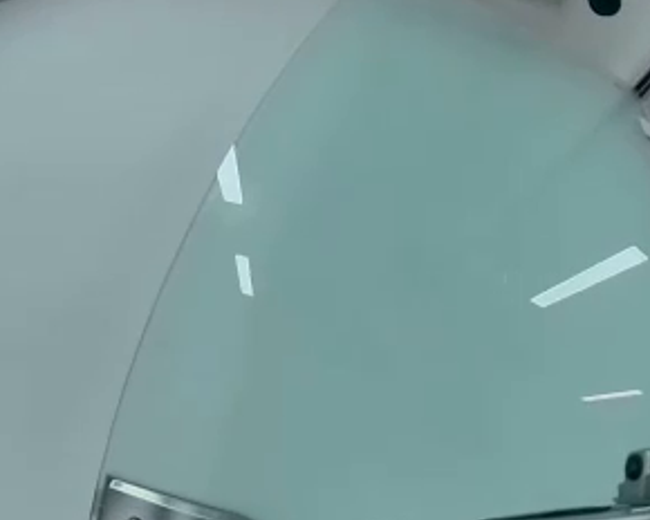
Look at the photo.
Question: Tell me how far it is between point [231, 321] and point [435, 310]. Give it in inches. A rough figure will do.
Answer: 10in.

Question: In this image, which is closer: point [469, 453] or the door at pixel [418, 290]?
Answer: Point [469, 453].

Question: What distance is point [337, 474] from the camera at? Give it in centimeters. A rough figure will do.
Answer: 30cm.

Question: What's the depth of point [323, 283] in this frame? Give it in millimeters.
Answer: 403mm.

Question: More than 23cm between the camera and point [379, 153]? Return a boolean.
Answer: True

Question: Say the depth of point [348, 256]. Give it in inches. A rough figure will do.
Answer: 17in.

